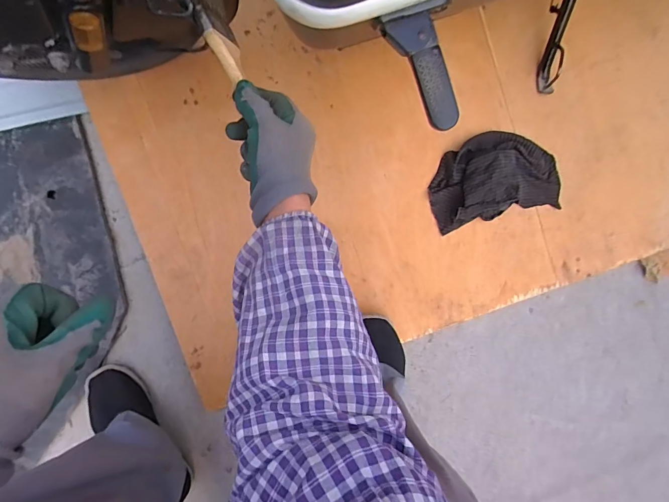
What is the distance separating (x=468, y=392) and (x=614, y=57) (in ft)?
2.149

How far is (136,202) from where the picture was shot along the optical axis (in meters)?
0.644

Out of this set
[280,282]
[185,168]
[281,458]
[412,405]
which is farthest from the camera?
[412,405]

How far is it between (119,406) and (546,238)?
2.595ft

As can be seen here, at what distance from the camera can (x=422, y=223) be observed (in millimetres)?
681

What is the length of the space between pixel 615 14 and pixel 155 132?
84.2cm

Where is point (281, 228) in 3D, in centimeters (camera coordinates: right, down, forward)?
(-4.7, -2.0, 34.1)

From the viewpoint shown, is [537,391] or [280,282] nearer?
[280,282]

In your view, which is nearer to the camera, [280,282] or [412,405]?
[280,282]

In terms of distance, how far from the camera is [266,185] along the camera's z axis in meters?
0.366

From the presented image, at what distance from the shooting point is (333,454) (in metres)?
0.246

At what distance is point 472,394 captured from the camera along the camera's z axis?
0.739 m

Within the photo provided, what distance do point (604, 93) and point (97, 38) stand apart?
0.794 metres

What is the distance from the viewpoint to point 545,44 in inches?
26.05

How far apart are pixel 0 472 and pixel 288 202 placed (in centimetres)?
28.4

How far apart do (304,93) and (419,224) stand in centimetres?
29.5

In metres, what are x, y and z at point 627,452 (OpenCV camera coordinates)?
(0.589, 0.404, 0.781)

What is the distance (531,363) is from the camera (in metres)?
0.754

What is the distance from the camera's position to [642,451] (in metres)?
0.786

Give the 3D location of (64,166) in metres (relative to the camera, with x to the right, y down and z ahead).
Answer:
(-0.444, -0.138, 0.639)

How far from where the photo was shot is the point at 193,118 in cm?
63.8

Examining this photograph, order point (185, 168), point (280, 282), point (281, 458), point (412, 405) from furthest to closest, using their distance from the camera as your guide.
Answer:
point (412, 405), point (185, 168), point (280, 282), point (281, 458)

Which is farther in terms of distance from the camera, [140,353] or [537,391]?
[537,391]
